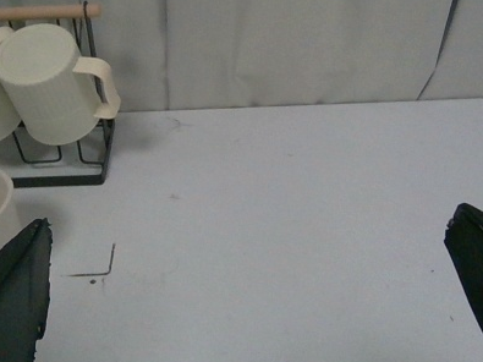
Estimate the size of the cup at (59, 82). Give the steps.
True size ≈ 11.7 cm
Opposite edges: (28, 25), (87, 132)
Size in pixels = √((87 − 28)² + (132 − 25)²) = 122 px
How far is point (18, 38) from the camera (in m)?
0.445
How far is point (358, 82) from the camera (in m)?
0.630
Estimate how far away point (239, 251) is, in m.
0.434
